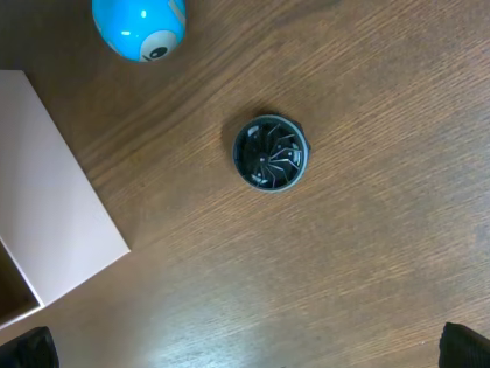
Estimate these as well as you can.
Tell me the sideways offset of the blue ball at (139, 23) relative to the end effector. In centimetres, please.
6.2 left
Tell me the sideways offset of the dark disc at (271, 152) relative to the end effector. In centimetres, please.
2.1 right
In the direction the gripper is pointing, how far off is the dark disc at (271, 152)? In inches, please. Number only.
6.9
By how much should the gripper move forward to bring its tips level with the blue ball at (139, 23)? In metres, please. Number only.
0.184
